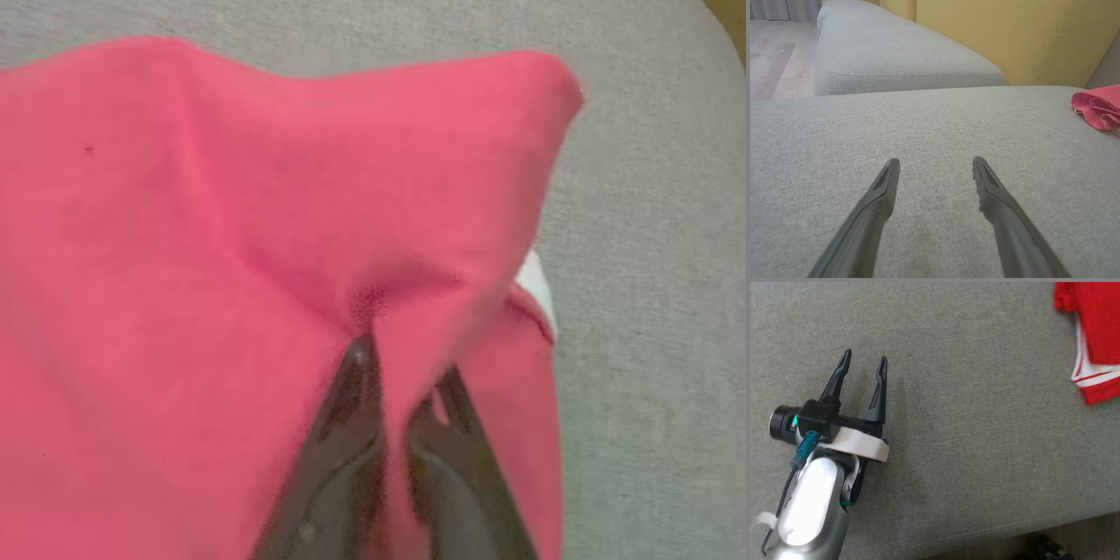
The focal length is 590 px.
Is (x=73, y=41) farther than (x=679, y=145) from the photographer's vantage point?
No

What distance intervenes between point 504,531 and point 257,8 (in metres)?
0.206

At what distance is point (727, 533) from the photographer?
198mm

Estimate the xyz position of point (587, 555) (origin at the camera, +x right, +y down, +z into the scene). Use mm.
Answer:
(68, 87, 180)

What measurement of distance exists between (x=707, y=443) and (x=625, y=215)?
0.303 feet

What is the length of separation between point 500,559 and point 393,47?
0.678 feet

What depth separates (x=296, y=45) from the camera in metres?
0.217

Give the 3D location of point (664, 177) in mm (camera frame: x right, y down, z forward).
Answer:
(126, -44, 254)

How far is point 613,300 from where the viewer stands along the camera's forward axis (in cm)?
21.9

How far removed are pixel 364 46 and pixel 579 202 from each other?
10.2 cm

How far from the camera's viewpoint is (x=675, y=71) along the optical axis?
0.942 ft

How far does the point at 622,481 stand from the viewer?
0.193m

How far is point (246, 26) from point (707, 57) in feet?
0.772

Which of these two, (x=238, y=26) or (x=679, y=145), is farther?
(x=679, y=145)

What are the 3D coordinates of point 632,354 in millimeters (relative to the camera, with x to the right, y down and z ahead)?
(95, 27, 213)

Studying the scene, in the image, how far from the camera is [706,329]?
22.8cm

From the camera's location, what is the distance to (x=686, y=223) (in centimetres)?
24.9

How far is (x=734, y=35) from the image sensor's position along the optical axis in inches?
15.60

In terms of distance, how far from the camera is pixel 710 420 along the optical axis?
8.36 inches

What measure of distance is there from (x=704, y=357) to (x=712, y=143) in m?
0.113
